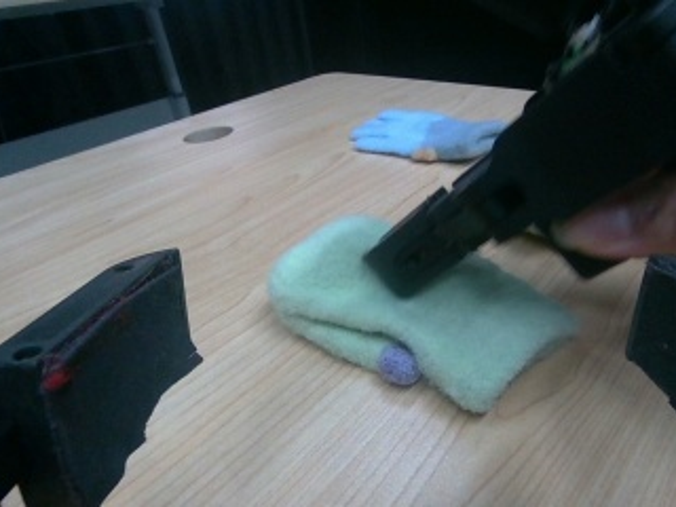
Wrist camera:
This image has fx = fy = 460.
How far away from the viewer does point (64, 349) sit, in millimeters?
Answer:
62mm.
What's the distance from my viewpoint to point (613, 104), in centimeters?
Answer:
10cm.
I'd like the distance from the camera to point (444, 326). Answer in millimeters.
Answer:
163mm.
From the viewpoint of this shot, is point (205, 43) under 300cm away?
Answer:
Yes.
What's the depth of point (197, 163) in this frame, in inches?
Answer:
16in.
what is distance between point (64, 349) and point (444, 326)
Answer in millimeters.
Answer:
126mm.
